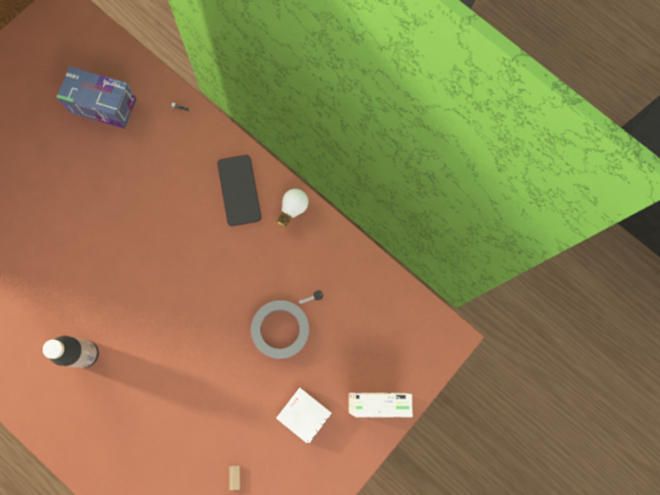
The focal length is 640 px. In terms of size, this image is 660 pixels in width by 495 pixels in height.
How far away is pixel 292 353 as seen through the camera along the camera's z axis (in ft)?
4.056

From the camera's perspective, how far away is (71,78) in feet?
4.218

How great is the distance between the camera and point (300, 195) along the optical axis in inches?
50.28

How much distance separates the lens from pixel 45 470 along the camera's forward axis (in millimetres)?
2085

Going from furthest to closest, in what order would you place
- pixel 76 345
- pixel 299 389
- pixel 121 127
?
pixel 121 127 → pixel 299 389 → pixel 76 345

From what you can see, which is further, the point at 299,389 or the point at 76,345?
the point at 299,389

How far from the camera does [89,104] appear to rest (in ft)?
4.184

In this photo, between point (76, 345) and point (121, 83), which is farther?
point (121, 83)

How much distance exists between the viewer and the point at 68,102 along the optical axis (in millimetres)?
1285

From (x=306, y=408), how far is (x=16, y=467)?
1363 mm

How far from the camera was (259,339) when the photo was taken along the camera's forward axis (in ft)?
4.067

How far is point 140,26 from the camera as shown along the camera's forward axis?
95.63 inches

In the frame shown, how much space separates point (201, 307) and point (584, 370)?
4.932ft

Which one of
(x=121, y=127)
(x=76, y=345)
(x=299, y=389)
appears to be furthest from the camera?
(x=121, y=127)

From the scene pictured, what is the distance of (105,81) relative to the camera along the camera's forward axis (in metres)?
1.287

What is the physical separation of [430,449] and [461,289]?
56.0 centimetres

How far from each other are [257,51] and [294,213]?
573 mm

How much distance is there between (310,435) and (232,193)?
1.644ft

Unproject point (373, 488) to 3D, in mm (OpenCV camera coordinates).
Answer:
(143, 789, 2108)

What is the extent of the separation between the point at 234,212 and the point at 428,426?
1202 mm

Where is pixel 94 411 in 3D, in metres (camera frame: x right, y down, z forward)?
(-0.445, 0.310, 1.224)

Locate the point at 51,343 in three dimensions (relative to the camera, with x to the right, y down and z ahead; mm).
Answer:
(-467, 161, 1087)
